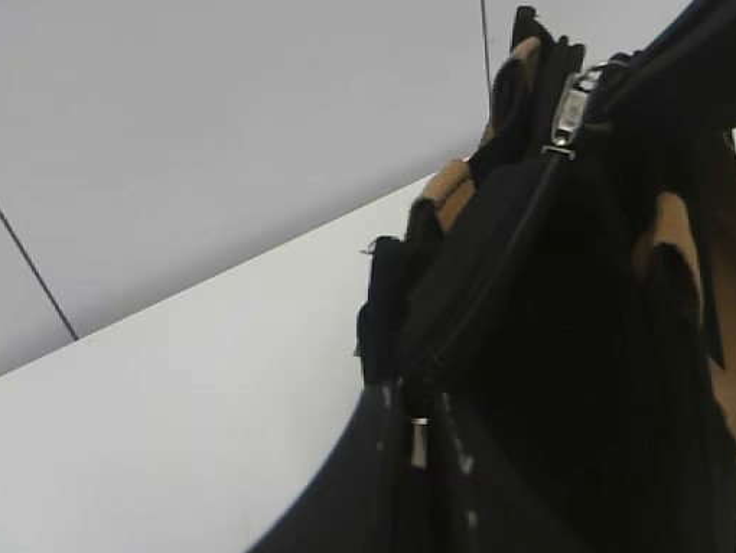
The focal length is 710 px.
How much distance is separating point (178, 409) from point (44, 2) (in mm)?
243

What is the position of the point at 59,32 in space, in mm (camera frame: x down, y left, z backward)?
(-139, 174, -410)

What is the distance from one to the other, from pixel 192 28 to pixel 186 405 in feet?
0.761

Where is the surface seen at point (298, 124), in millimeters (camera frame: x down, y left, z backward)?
(-111, 51, -518)

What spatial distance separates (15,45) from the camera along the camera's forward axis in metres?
0.403

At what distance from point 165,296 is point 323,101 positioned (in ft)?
0.614

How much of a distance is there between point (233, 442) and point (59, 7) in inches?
10.31

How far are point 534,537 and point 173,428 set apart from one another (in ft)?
1.244

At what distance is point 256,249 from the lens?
0.558m

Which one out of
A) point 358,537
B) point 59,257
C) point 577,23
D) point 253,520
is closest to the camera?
point 358,537

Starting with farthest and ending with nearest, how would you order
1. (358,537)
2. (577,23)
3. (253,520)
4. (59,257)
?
(577,23) → (59,257) → (253,520) → (358,537)

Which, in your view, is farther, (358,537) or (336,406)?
(336,406)

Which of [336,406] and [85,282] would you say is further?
[85,282]

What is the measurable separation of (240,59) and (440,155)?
200mm

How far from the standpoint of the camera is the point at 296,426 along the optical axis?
40.9 centimetres

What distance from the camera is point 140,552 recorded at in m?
0.368

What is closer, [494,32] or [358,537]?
[358,537]

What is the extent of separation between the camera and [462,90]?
576 millimetres

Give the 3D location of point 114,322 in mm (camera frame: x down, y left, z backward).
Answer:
(32, 178, -513)

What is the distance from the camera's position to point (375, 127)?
55.3 centimetres

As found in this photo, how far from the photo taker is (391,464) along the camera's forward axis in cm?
9.3

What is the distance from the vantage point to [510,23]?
1.839 feet

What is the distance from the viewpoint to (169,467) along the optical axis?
0.405 metres
